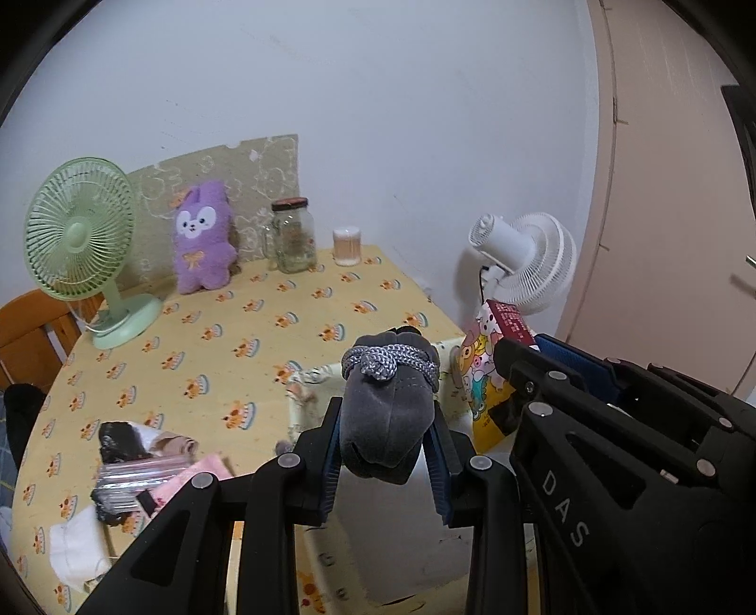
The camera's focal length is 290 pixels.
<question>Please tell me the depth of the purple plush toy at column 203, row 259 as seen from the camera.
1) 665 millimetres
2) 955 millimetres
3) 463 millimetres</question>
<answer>3) 463 millimetres</answer>
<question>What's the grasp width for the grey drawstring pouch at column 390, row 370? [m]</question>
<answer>0.031 metres</answer>
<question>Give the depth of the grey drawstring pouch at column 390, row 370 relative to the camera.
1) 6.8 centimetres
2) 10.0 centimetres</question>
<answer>2) 10.0 centimetres</answer>
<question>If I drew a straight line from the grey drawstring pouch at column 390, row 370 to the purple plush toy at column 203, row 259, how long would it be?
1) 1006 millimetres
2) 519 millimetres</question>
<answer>2) 519 millimetres</answer>
